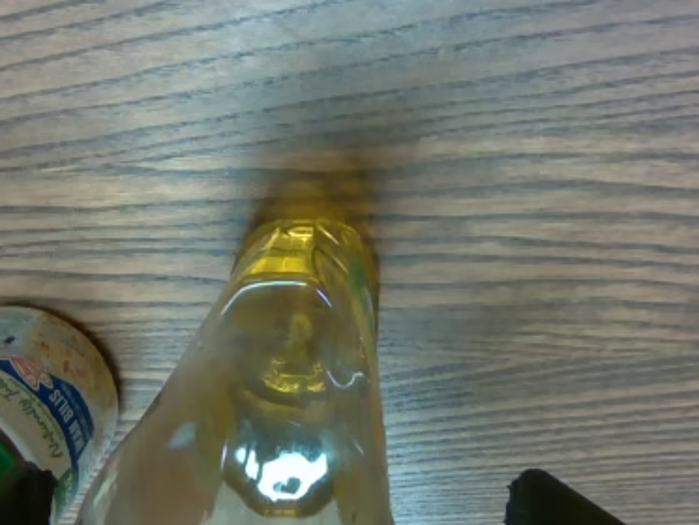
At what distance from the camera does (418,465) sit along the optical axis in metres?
0.212

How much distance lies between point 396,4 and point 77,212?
0.378ft

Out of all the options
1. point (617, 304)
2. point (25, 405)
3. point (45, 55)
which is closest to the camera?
point (25, 405)

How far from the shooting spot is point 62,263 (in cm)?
19.2

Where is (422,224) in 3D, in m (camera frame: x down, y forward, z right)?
(-0.012, 0.188, 0.022)

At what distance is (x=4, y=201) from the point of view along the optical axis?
187mm

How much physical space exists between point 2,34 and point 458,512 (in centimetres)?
21.6

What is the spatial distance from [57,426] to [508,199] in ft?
0.477

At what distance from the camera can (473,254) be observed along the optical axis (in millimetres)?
191

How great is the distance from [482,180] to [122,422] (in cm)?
14.7

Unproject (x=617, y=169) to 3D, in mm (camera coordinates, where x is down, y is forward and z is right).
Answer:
(-27, 184, 77)

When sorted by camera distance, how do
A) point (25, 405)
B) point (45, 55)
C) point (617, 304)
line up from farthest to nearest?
1. point (617, 304)
2. point (45, 55)
3. point (25, 405)

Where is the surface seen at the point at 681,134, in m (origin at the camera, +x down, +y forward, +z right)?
(-0.036, 0.181, 0.093)

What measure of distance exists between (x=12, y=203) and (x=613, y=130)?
18.5cm

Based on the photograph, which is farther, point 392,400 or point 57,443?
point 392,400

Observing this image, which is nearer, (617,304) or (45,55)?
(45,55)

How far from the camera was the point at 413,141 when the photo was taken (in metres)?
0.181

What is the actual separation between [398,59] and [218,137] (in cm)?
5.7

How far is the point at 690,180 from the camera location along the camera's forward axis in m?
0.184

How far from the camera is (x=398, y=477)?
0.700 feet

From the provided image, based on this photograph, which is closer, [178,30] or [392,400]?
[178,30]

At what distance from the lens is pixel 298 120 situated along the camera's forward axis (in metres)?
0.180

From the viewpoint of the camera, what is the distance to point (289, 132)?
0.593 ft
